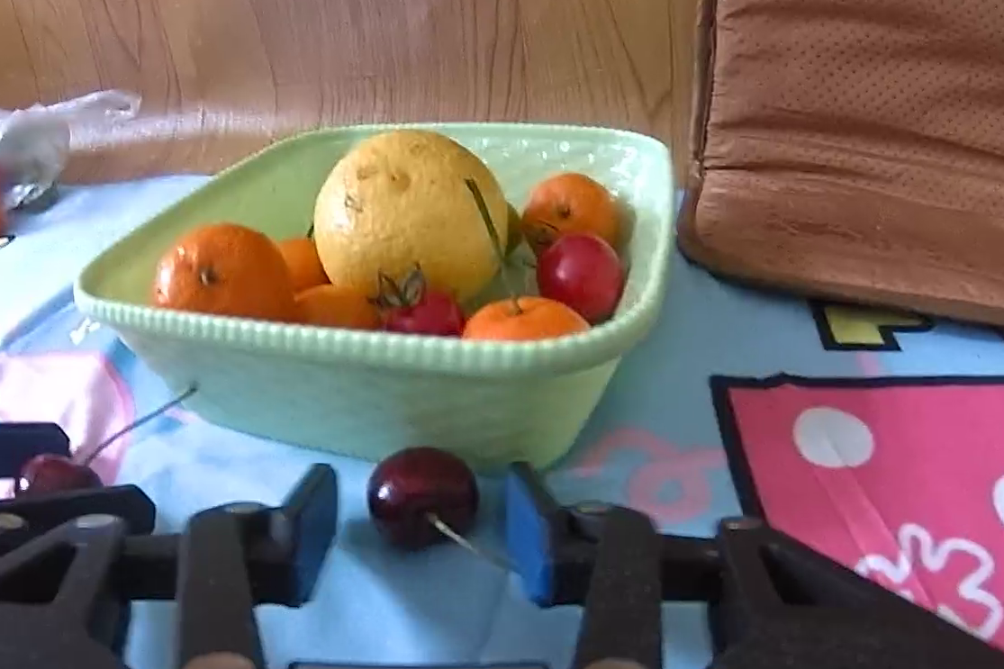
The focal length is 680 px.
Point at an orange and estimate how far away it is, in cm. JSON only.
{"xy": [225, 268], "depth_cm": 17.9}
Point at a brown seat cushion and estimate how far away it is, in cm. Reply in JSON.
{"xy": [926, 85], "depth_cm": 27.5}
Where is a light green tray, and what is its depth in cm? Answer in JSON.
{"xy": [366, 394], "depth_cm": 15.8}
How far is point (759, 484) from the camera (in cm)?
15.9
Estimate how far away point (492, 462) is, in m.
0.168
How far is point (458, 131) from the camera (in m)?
0.290
